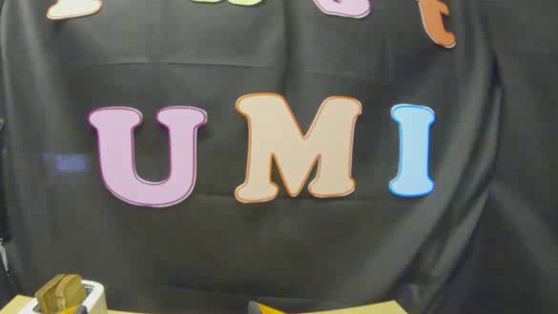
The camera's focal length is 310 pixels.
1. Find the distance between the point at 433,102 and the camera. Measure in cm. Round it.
88cm
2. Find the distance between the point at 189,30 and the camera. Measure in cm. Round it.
70cm
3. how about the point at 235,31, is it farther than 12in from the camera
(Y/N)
Y
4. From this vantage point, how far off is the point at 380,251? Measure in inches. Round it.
35in
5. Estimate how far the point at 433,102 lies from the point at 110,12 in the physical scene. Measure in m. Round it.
0.95m
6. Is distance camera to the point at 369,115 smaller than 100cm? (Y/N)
Y
